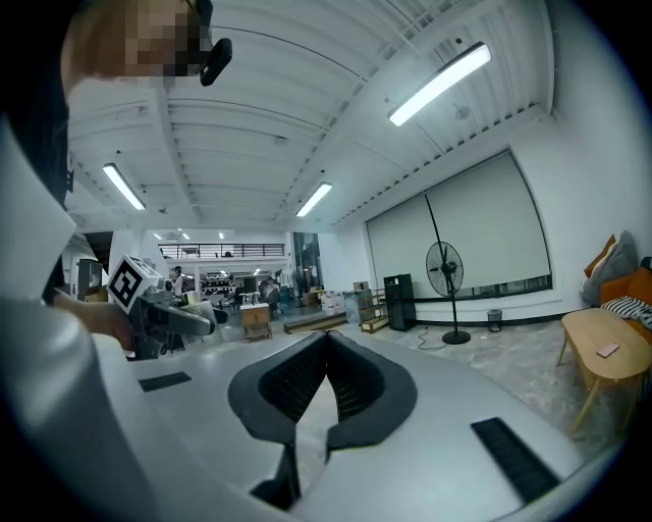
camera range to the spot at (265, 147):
5.8 ft.
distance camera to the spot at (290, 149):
6.2 ft.
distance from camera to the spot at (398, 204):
10.8 ft.
